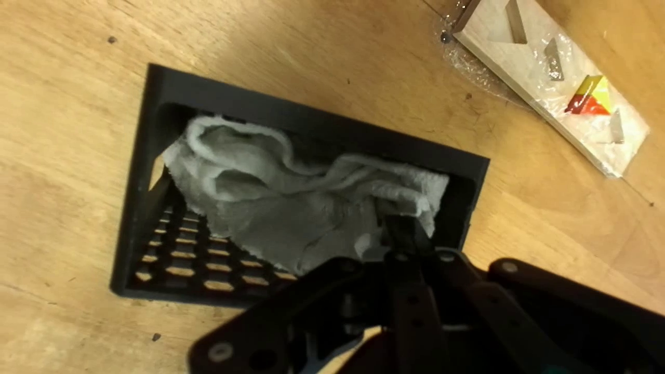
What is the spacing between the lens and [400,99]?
0.938 ft

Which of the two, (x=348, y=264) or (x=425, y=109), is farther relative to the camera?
(x=425, y=109)

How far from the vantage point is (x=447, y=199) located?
6.83 inches

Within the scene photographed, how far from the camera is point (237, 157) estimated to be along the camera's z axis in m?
0.17

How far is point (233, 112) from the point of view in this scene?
125 mm

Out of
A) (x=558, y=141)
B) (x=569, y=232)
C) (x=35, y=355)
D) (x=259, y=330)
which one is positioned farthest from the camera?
(x=569, y=232)

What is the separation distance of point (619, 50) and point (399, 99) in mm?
213

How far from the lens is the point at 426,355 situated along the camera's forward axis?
76mm

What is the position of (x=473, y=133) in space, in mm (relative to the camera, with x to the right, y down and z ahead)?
(113, -46, 310)

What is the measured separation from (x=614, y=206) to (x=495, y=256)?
139 mm

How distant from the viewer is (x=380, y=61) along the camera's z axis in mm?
275

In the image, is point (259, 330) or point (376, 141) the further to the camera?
point (376, 141)

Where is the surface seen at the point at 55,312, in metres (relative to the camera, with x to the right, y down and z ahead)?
(-0.181, 0.080, 0.247)

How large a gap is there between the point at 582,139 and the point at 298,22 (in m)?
0.26

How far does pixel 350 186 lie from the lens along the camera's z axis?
0.18 metres

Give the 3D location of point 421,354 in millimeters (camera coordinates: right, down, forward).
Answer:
(17, 33, 76)

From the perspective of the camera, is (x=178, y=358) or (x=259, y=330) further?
(x=178, y=358)

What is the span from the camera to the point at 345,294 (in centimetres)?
11.5

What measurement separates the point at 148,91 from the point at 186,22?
0.14 meters

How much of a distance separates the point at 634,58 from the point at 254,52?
335mm

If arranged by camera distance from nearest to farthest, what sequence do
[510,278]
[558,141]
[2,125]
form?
[510,278] → [2,125] → [558,141]

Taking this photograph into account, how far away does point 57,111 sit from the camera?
22.5 centimetres

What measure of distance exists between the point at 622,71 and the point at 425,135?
200 millimetres
